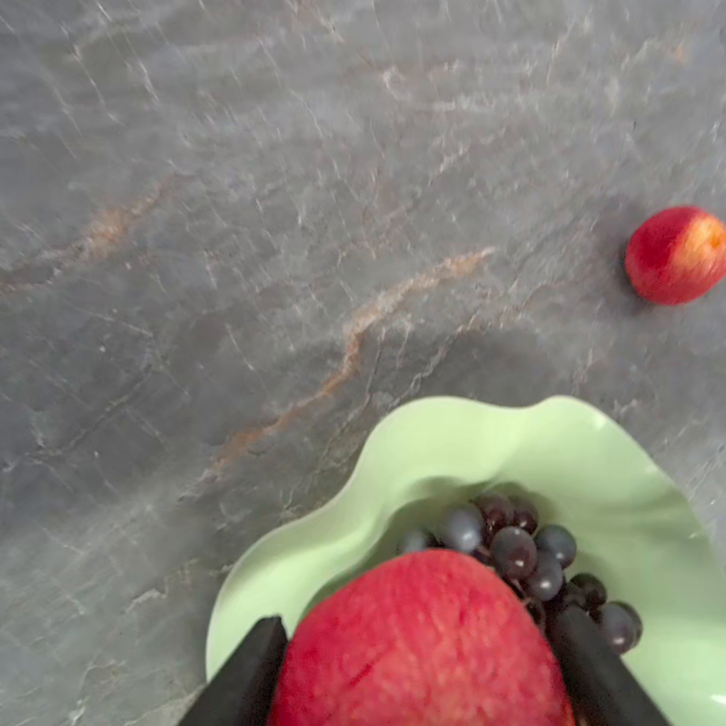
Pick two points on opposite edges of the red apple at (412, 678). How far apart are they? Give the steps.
Physical span ≈ 4.7 cm
Edges: (279, 678), (562, 678)
Apparent span = 562 − 279 = 283 px
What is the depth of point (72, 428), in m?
0.190
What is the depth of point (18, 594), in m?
0.178
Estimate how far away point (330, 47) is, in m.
0.247
